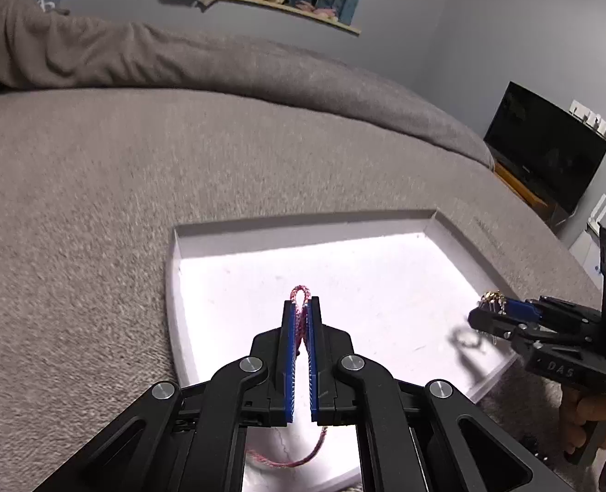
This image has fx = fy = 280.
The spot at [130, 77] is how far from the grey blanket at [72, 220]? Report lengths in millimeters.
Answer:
453
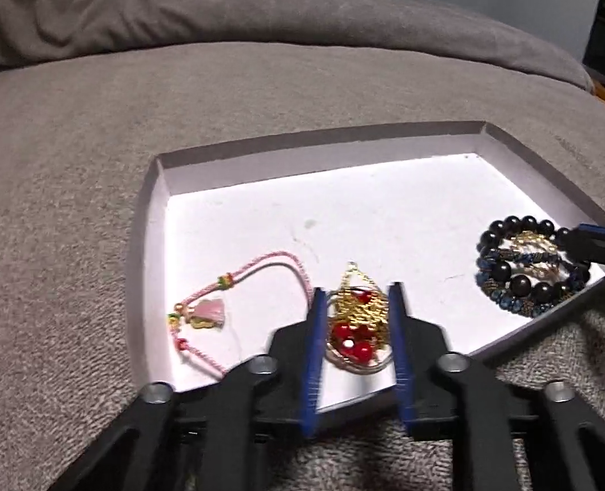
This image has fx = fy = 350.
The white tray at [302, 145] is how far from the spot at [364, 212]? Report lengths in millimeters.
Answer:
69
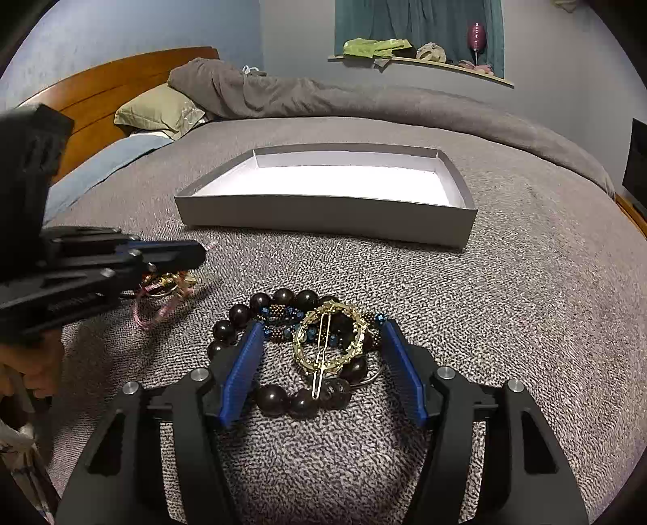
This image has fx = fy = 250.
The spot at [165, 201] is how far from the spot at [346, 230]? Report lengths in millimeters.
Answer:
297
